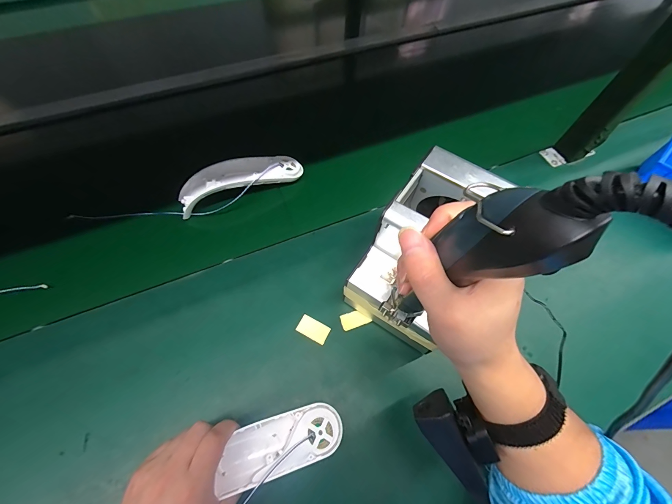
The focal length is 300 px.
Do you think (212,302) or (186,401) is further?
(212,302)

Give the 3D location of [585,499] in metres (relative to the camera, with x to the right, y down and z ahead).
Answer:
(0.173, 0.172, 0.209)

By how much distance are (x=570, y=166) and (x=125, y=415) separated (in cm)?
77.6

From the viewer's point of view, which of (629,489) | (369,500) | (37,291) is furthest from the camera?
(37,291)

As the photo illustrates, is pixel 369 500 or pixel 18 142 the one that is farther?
pixel 18 142

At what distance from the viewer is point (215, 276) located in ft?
1.373

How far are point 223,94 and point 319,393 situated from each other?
0.900m

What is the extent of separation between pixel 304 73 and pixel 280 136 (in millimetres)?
260

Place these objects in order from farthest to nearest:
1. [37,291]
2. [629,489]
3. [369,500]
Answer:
[37,291]
[369,500]
[629,489]

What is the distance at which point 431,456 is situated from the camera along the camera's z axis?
335mm

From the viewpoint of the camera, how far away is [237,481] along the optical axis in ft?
0.974

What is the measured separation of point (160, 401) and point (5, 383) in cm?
19.0

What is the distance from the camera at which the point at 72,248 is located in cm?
45.6

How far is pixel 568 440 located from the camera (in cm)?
21.0

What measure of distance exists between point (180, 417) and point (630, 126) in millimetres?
889

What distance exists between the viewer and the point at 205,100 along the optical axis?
86.4 centimetres

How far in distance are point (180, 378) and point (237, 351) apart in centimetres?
7.2

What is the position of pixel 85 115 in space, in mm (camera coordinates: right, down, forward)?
(-502, -274, 601)

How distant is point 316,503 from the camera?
31.9 cm

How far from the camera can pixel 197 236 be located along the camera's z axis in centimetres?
51.7

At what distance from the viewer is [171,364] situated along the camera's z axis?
14.65 inches

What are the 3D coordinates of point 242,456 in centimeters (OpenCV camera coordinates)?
(-9.7, 21.0, 30.9)

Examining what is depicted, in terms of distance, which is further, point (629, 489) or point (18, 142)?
point (18, 142)
